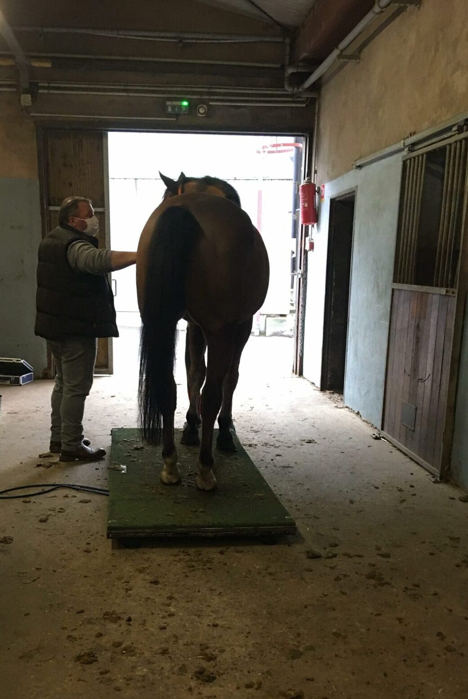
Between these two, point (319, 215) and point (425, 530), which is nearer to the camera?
point (425, 530)

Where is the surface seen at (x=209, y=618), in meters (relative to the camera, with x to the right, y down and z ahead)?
(-0.08, 0.86, 1.55)

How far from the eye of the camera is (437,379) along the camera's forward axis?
2799mm

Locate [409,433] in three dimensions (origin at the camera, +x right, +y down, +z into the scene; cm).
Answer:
(113, 54, 312)

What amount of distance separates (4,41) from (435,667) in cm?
564

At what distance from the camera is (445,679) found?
52.8 inches

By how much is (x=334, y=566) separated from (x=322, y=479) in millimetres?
846

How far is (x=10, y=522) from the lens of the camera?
84.4 inches

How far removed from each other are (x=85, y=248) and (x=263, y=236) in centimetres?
737

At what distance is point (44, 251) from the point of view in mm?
2688

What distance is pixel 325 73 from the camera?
4656 millimetres

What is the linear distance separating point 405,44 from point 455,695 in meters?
3.45

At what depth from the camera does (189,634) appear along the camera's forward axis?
148cm

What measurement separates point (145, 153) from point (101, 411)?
7.69m

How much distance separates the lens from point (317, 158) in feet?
16.5

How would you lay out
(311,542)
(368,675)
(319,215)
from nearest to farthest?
1. (368,675)
2. (311,542)
3. (319,215)

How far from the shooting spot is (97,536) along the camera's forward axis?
2.05m

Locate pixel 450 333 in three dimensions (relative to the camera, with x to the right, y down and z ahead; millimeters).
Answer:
(1181, -88, 2652)

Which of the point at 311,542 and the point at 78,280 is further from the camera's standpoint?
the point at 78,280

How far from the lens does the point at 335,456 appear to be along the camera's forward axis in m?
3.06

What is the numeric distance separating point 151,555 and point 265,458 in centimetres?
121

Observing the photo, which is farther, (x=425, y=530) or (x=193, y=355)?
(x=193, y=355)

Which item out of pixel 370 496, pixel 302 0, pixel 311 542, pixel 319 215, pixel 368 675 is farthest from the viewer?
pixel 319 215
